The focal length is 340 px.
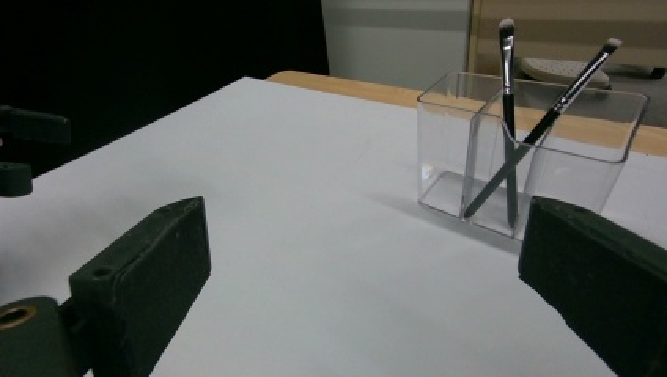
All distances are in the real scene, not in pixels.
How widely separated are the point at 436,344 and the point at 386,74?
160.9cm

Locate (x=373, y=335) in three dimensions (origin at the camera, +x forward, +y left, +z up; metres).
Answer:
(0.219, -0.026, -0.095)

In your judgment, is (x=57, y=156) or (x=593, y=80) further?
(x=593, y=80)

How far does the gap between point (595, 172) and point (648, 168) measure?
163 millimetres

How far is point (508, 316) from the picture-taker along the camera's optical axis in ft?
0.70

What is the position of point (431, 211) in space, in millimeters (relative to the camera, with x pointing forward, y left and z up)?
(299, -87, -20)

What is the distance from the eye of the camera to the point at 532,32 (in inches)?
48.25

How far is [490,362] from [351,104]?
37.6 cm

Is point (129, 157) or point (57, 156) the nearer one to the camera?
point (129, 157)

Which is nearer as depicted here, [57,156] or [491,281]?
[491,281]

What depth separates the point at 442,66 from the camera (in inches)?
58.01

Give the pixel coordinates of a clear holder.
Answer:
(472, 157)

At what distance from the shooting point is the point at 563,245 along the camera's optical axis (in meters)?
0.08

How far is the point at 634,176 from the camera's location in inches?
11.54

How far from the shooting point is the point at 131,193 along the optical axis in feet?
1.29

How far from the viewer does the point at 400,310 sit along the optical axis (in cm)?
22.9

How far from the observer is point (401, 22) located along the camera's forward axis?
146.9 centimetres

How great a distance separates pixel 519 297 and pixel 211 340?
0.21 metres
